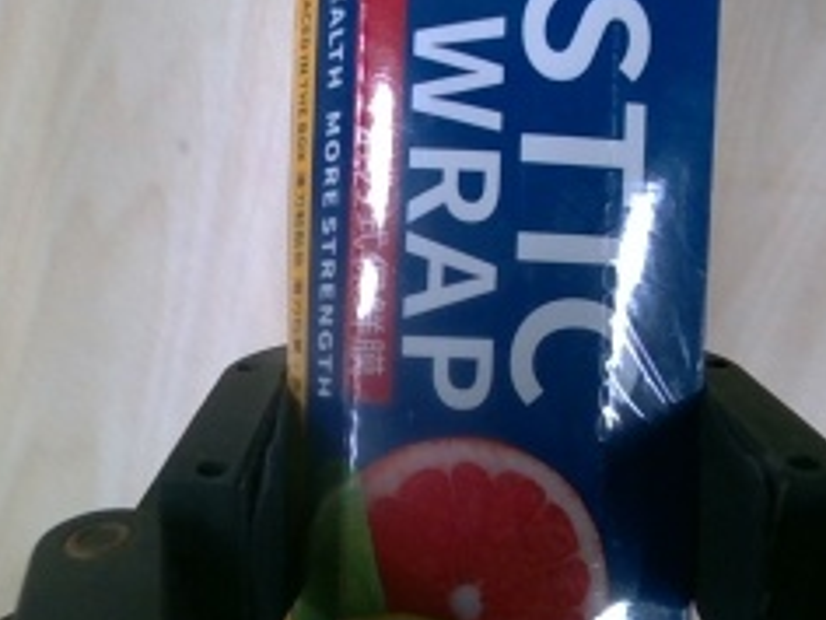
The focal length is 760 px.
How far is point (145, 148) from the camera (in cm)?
21.7
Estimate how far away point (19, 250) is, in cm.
22.2
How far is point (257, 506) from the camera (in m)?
0.08
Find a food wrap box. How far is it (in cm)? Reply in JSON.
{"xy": [509, 54], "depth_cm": 8.2}
